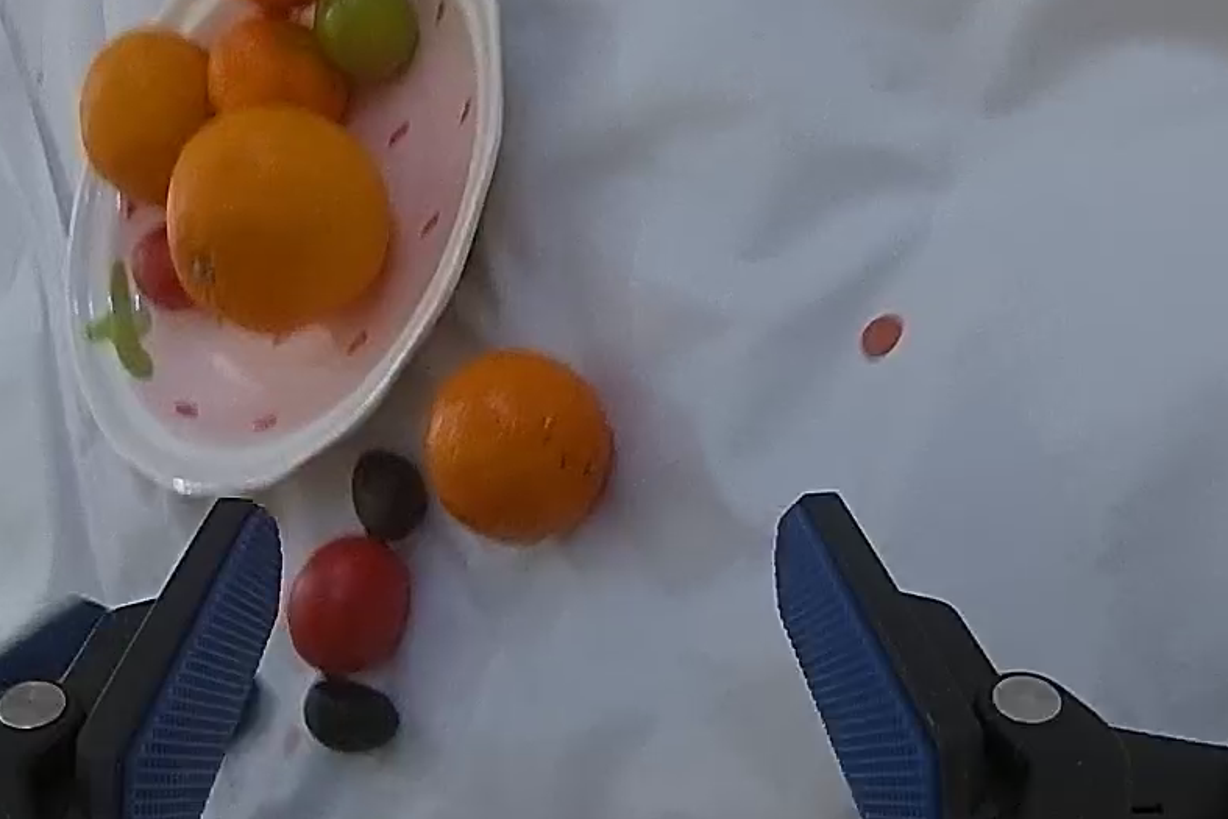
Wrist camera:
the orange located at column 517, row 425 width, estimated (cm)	4.0
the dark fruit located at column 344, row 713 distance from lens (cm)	22.5
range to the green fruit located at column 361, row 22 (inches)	10.8
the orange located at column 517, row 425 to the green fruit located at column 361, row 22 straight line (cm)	13.6
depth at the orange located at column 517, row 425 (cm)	19.9
